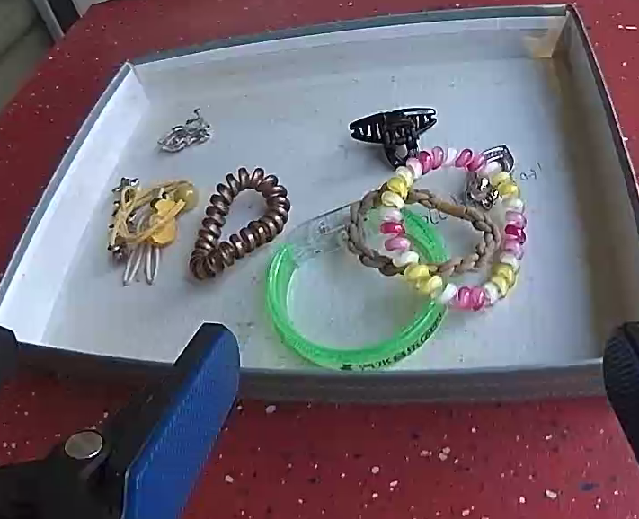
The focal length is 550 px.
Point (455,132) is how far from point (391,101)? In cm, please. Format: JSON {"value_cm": 4.5}
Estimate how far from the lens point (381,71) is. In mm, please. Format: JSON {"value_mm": 313}
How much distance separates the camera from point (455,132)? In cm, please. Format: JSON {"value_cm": 27.0}
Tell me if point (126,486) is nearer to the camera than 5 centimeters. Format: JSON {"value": false}
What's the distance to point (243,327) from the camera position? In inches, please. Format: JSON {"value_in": 9.4}
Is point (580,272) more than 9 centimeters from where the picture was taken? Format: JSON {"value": true}
